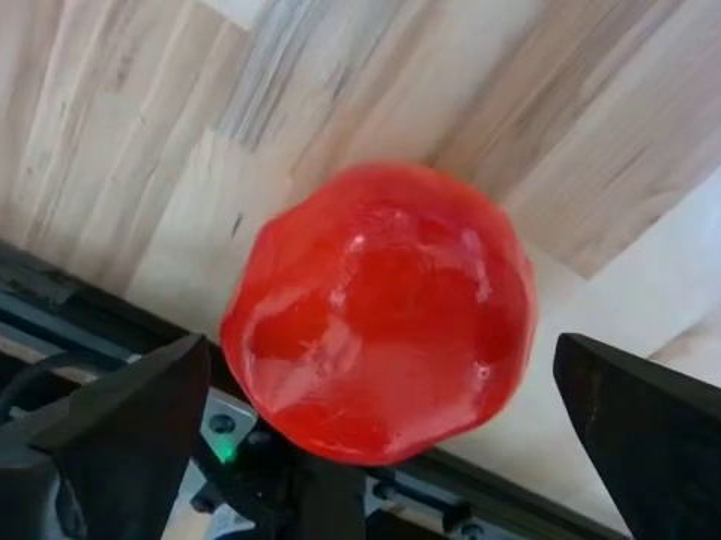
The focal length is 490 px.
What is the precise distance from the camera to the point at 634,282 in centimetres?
16.9

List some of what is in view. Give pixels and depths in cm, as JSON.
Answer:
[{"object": "glossy red toy fruit", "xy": [379, 317], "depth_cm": 10.1}]

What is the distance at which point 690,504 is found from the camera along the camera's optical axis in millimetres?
74

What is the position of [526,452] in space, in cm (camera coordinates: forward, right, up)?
(21.6, 7.3, -8.0)

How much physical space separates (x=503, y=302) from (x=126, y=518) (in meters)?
0.080

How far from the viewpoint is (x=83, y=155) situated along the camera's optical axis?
0.145 m

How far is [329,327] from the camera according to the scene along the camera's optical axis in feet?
0.335

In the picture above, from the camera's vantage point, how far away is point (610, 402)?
3.54 inches

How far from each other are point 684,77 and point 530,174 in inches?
1.78

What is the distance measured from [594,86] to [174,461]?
13.9cm

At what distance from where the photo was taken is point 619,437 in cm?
8.8

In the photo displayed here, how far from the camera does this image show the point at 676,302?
174 mm

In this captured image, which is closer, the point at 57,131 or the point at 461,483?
the point at 57,131

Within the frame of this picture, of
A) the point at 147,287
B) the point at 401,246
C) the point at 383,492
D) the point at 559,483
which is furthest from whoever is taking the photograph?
the point at 559,483

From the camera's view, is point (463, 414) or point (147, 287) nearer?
point (463, 414)

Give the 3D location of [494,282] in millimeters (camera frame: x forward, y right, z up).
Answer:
(102, 28, -3)

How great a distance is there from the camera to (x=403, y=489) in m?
0.194

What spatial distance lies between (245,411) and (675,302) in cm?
15.5
